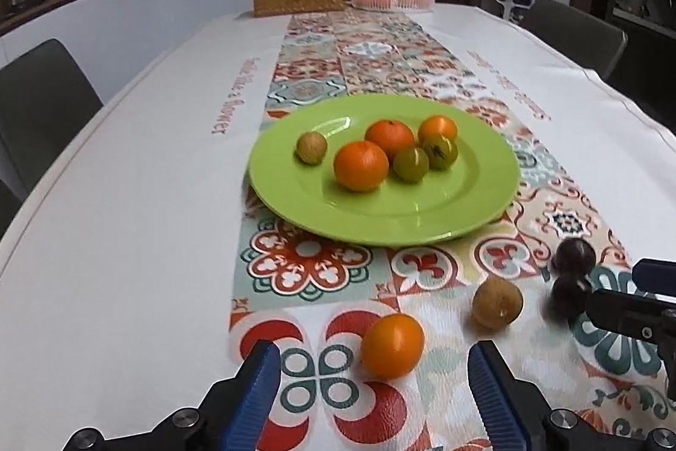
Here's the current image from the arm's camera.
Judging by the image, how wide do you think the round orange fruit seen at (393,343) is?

3 cm

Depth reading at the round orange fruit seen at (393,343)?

17 cm

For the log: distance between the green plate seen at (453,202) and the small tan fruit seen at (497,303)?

10 cm

